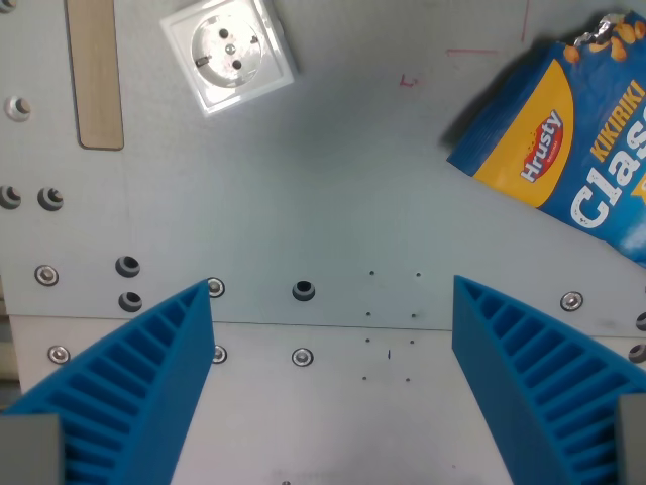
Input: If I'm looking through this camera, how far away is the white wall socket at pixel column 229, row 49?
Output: I'd estimate 471mm.
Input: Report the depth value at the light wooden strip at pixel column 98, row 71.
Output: Somewhere near 513mm.
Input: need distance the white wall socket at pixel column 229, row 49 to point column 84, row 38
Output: It's about 128mm.
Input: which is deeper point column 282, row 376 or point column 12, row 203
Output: Point column 282, row 376 is the farther one.
